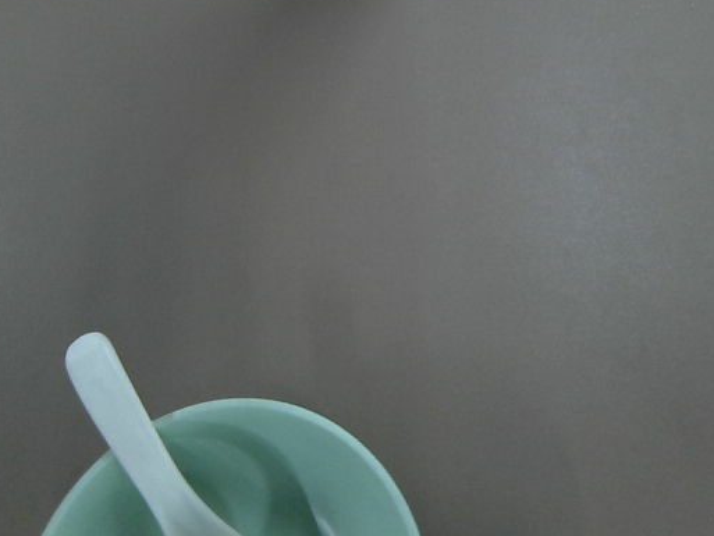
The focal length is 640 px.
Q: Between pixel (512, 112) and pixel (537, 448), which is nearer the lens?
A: pixel (537, 448)
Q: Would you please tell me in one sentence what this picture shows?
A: A pale green bowl with a white spoon resting in it sits at the lower left of a plain grey surface, partly cut off by the bottom of the frame.
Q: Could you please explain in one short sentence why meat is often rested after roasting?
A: Resting lets the juices settle back into the meat so it stays moist when sliced.
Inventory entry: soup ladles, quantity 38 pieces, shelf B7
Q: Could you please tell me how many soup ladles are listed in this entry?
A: The entry lists 38 pieces.
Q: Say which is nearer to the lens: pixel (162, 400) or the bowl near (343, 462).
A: the bowl near (343, 462)
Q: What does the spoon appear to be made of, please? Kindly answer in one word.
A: Plastic
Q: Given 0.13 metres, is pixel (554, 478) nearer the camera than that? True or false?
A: false
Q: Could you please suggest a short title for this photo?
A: Green Bowl with White Spoon
